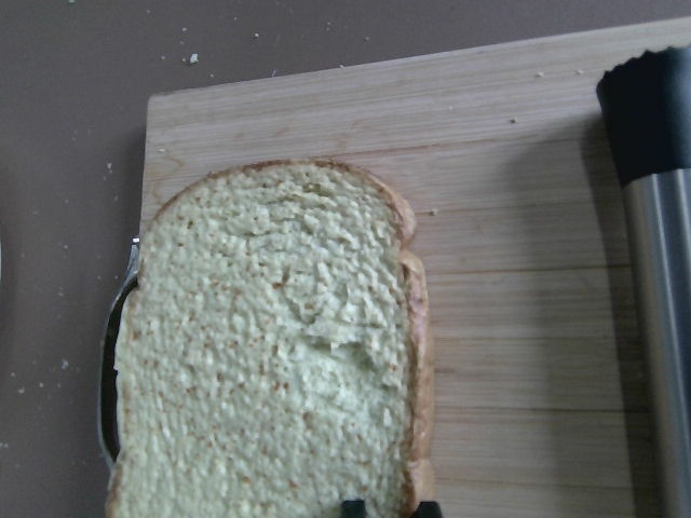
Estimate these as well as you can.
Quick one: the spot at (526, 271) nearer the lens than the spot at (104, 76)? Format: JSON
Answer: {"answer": true}
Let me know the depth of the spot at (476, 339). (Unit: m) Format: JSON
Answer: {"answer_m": 0.168}
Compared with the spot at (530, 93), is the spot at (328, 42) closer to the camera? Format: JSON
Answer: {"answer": false}
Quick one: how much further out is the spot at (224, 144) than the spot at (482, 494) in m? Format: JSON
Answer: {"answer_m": 0.052}
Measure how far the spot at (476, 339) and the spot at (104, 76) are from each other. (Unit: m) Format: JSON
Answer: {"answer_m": 0.226}
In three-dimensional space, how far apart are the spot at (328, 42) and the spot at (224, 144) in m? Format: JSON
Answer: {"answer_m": 0.067}
